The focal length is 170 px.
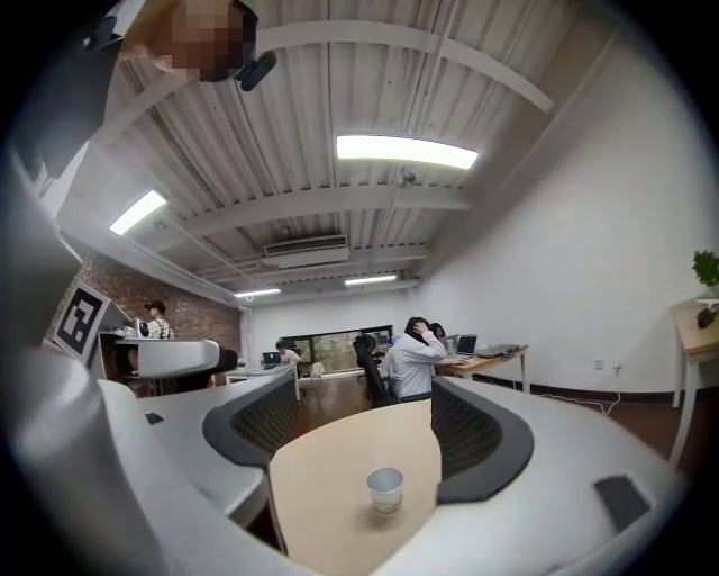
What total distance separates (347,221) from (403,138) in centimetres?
180.2

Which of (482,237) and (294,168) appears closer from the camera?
(294,168)

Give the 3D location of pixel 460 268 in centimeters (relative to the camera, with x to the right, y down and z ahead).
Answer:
(182.8, -41.0, 284.7)

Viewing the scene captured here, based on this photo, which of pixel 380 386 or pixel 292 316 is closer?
pixel 380 386

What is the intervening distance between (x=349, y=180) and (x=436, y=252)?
237.5 cm

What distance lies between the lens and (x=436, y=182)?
2.06 m

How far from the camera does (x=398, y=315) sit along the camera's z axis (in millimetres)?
4987

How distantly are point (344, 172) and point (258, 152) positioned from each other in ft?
3.26

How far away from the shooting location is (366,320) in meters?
4.87

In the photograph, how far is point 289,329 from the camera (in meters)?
4.67

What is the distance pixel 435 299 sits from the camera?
12.712 feet

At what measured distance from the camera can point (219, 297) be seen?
12.072 feet

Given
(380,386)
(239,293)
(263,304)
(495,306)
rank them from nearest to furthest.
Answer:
(380,386) < (495,306) < (239,293) < (263,304)

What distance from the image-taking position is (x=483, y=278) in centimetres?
229.9

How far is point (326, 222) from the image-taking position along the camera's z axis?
2.64 metres

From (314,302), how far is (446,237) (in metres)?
3.83

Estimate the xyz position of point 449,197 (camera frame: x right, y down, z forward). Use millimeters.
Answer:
(1286, -1348, 2100)

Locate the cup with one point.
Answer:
[387,491]
